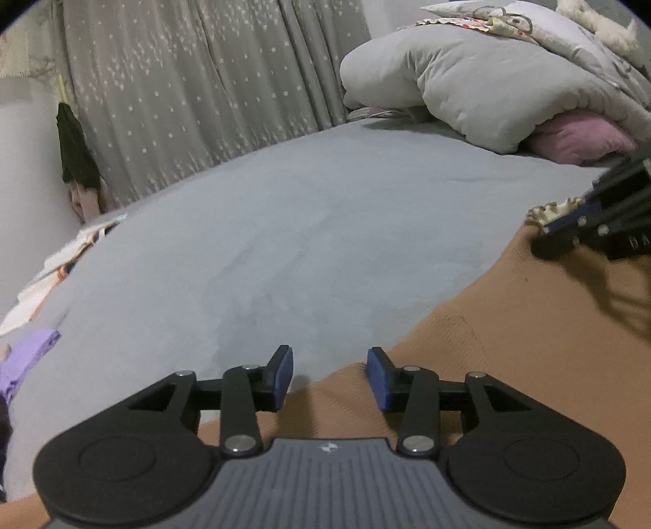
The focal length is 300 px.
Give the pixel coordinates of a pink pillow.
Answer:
[577, 136]

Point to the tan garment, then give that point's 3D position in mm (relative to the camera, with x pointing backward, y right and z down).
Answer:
(507,326), at (-145, 99, 24)

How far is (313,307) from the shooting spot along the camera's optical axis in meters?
0.215

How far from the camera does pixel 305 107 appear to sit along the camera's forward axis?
187.2cm

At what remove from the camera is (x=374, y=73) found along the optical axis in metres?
0.655

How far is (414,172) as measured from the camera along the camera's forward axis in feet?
1.339

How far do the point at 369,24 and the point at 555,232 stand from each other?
2.453 m

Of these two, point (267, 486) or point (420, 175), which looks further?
point (420, 175)

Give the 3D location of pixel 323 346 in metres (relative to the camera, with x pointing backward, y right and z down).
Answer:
(-0.182, -0.003, 0.039)

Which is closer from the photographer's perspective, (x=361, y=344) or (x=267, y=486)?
(x=267, y=486)

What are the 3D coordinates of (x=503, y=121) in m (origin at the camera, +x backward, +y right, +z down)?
(-0.378, 0.281, -0.259)

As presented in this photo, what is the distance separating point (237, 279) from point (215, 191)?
469 mm

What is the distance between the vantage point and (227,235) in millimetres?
386

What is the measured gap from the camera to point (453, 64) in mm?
418

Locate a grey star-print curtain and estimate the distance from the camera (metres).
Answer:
[182,88], 1.588 metres

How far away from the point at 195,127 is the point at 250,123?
1.260ft

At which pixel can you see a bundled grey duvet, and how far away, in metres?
[448,80], 0.444 metres

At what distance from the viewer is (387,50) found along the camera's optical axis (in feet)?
1.887

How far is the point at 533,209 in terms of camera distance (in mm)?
212

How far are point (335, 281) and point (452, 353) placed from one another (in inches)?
4.53

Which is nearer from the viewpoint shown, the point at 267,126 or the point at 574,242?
the point at 574,242
